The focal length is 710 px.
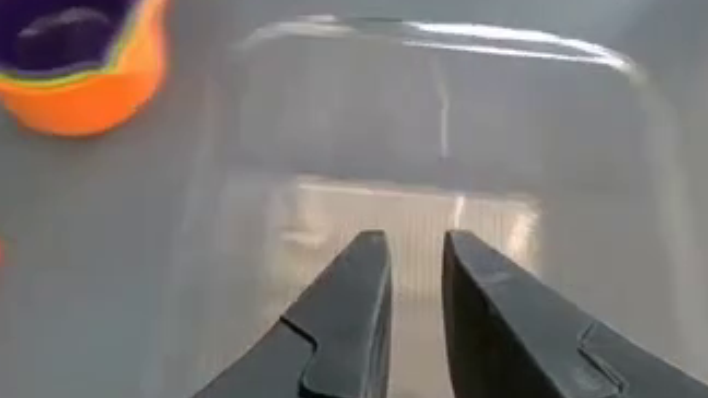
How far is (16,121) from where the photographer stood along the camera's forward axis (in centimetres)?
34.7

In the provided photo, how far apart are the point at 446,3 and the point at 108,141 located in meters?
0.194

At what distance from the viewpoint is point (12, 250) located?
12.58 inches

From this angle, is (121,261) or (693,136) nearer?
(121,261)

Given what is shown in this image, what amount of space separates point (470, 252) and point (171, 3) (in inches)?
12.90

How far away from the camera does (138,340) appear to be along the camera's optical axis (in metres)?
0.305

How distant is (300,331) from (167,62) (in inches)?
12.47

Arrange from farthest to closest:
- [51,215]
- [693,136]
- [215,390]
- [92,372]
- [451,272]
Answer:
[693,136]
[51,215]
[92,372]
[451,272]
[215,390]

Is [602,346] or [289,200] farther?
[289,200]

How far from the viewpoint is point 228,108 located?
355 millimetres

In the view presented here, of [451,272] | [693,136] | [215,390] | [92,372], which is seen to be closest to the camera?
[215,390]

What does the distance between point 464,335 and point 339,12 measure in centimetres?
31.6

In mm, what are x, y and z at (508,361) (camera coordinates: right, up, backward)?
(16, -17, -75)

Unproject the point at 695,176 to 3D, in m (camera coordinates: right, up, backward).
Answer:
(0.171, 0.012, -0.351)

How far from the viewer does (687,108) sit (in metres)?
0.368

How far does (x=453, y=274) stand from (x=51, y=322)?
0.258 metres

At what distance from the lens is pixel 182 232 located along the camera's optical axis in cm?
32.6

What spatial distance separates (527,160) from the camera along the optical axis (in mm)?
349

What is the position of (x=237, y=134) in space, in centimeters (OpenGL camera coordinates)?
(-5.7, 3.2, -34.9)

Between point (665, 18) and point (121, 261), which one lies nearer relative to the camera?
point (121, 261)

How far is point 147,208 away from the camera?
1.084ft

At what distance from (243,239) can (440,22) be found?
161mm

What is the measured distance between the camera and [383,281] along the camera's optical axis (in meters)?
0.088
